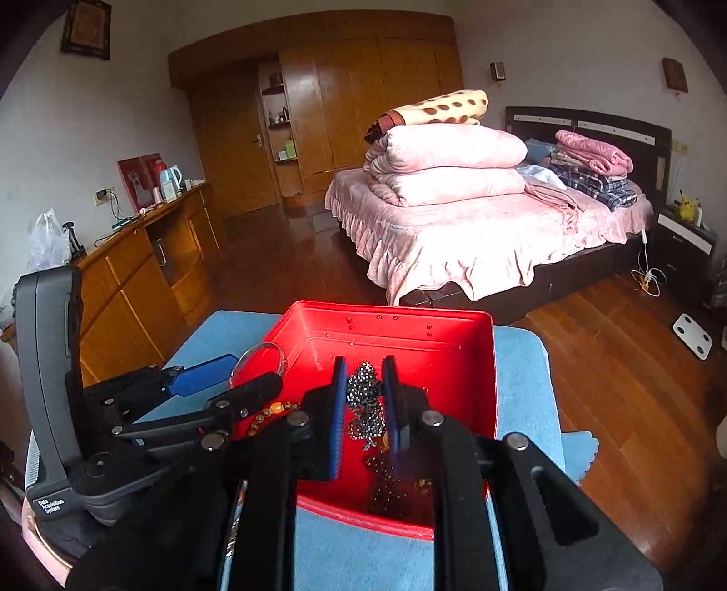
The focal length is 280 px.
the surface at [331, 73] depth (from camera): 243.3 cm
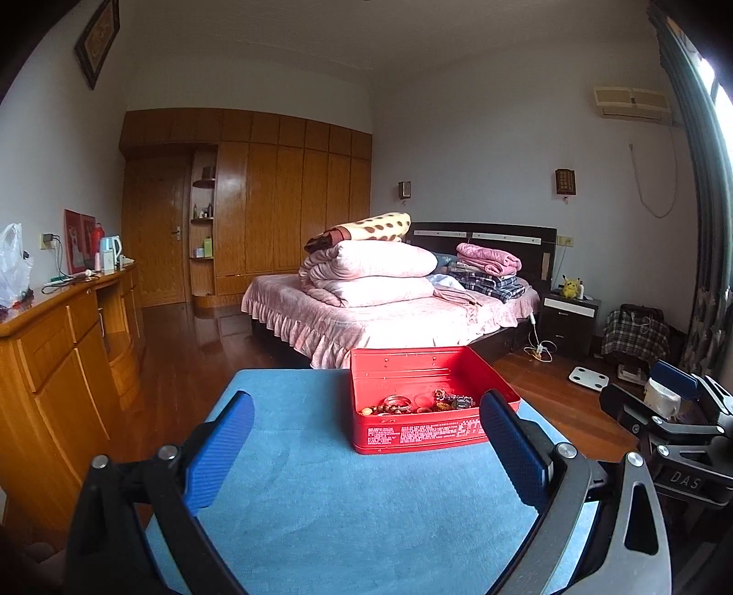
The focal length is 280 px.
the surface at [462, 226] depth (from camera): 287.6 cm
